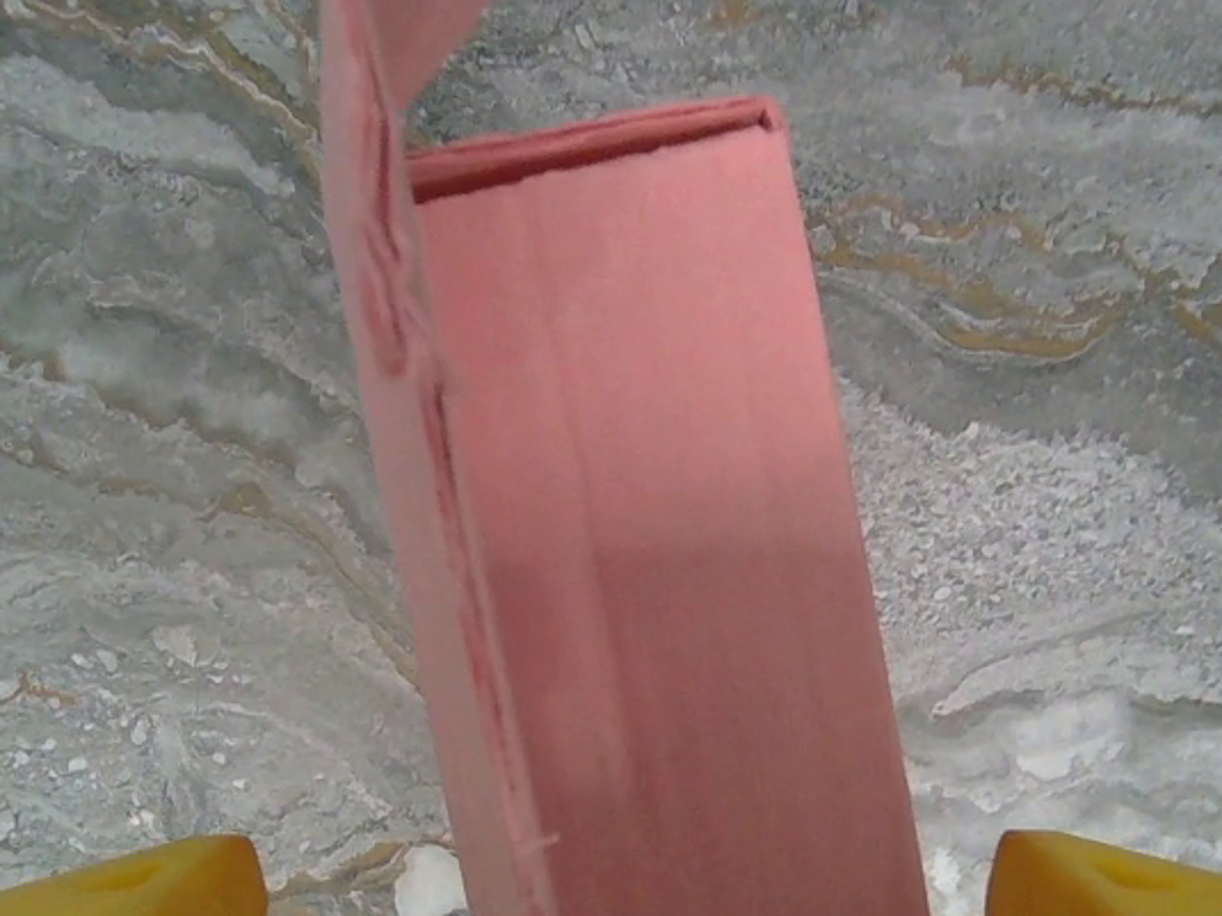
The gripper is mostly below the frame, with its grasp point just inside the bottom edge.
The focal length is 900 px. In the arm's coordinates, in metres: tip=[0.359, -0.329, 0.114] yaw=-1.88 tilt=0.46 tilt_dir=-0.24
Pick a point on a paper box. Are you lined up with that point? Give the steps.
Paper box: at (645, 620)
Going straight down, the gripper lands at: (622, 886)
Gap right in the picture ≈ 0.002 m
Gap up in the picture ≈ 0.029 m
Picture right, in the arm's axes = (cos(yaw), sin(yaw)) = (cos(-1.88), sin(-1.88)) = (-0.304, -0.953)
Picture up, in the arm's axes = (-sin(yaw), cos(yaw)) = (0.953, -0.304)
Move = gap right × picture right + gap up × picture up = 0.002 × (-0.304, -0.953) + 0.029 × (0.953, -0.304) = (0.027, -0.011) m
Goal = tip + move = (0.359, -0.329) + (0.027, -0.011) = (0.386, -0.340) m
Length of the move = √(0.027² + (-0.011)²) = 0.029 m
Lined up (within 0.02 m)? 0.029 ≥ 0.02, so no
